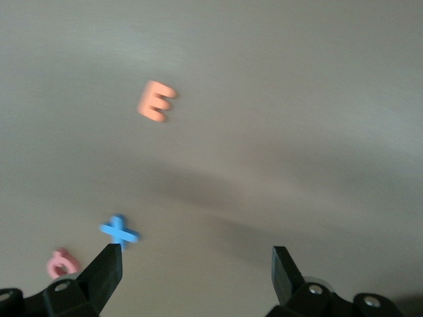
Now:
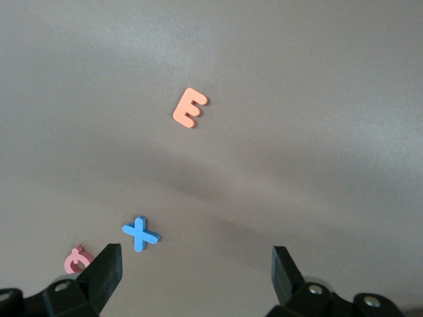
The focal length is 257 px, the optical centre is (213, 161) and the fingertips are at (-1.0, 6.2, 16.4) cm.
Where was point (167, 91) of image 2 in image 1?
[131, 85]
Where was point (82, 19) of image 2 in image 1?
[48, 21]
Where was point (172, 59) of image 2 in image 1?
[135, 54]
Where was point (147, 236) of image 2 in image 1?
[127, 234]
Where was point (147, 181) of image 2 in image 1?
[121, 179]
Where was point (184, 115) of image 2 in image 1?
[151, 109]
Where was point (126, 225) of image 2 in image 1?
[103, 224]
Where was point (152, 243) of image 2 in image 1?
[132, 242]
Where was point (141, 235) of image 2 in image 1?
[119, 234]
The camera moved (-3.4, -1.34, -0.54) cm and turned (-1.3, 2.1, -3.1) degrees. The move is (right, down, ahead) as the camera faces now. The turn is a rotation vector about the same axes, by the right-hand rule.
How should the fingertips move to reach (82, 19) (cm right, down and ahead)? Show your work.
Match in image 1: (48, 21)
Lens distortion: small
Corrected for the turn = (48, 21) rotated by (1.3, -2.1, 3.1) degrees = (40, 0)
Parallax in x = 40 - 82 = -42 px
Pixels from centre = 40 - 213 = -173 px
Depth = (focal length × move right - pixels from centre × move ahead) / parallax = (257 × (-3.4) - (-173) × (-0.54)) / (-42) = (-873.8 - 93.42) / (-42) = -967.22 / (-42) = 23.0 cm
Right of the camera ≈ -11.8 cm
Down from the camera ≈ -12.9 cm
From the fingertips = (right, down, depth) - fingertips = (-11.8, -12.9, 23.0) - (-1.0, 6.2, 16.4) = (-10.8, -19.1, 6.6) cm
Between the fingers? no
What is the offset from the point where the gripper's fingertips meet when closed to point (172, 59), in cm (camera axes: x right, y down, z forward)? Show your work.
Match in image 1: (135, 54)
Lens distortion: small
Corrected for the turn = (135, 54) rotated by (1.3, -2.1, 3.1) degrees = (130, 41)
Parallax in x = 130 - 172 = -42 px
Pixels from centre = 130 - 213 = -83 px
Depth = (focal length × move right - pixels from centre × move ahead) / parallax = (257 × (-3.4) - (-83) × (-0.54)) / (-42) = (-873.8 - 44.82) / (-42) = -918.62 / (-42) = 21.9 cm
Right of the camera = (x - centre x) × depth / focal length = (172 - 213) × 21.9 / 257 = -3.5 cm
Down from the camera = (y - centre y) × depth / focal length = (59 - 161) × 21.9 / 257 = -8.7 cm
From the fingertips = (right, down, depth) - fingertips = (-3.5, -8.7, 21.9) - (-1.0, 6.2, 16.4) = (-2.5, -14.9, 5.5) cm
Between the fingers? no
